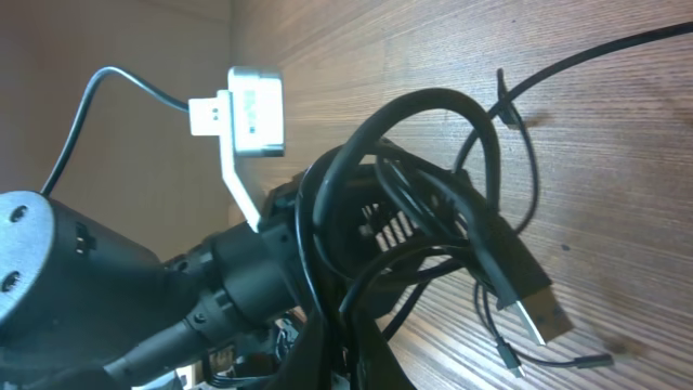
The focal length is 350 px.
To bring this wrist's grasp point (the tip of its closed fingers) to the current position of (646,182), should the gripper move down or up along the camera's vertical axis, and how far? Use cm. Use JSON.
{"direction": "up", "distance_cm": 4.2}

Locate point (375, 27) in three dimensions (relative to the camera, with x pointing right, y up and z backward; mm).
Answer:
(41, 213, -448)

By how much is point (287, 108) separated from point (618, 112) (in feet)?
1.718

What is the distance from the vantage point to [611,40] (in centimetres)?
24.3

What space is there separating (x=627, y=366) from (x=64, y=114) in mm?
986

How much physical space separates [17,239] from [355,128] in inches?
15.95

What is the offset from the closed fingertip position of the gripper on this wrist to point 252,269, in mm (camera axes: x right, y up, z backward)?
(-44, -2, -77)

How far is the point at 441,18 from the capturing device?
0.362m

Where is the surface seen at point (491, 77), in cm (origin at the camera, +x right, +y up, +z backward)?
(13.5, 10.6, -31.8)

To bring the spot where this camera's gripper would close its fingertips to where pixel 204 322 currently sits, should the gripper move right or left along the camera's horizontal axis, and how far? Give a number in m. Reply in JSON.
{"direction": "left", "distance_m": 0.068}

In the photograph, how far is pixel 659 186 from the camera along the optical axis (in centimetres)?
22.4

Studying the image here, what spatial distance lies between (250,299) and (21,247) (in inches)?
3.53

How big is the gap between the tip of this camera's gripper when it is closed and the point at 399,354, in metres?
0.382

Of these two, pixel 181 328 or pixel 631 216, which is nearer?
pixel 181 328

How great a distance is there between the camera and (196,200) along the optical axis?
0.918 metres

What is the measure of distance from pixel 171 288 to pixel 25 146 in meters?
0.806

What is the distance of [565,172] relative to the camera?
270 millimetres

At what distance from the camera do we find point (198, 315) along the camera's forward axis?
171mm

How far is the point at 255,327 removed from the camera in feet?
0.591

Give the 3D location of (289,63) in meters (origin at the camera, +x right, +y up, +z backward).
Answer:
(-0.099, 0.241, -0.646)

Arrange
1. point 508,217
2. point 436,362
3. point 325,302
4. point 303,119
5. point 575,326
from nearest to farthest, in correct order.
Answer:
point 325,302 → point 575,326 → point 508,217 → point 436,362 → point 303,119

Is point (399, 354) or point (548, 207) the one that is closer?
point (548, 207)

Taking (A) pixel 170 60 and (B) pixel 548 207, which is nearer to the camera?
(B) pixel 548 207

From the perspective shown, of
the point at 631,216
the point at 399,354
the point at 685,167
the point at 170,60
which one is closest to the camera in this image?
the point at 685,167

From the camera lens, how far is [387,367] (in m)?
0.061

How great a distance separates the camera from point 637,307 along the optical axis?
0.773ft

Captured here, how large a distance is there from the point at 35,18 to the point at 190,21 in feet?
0.980
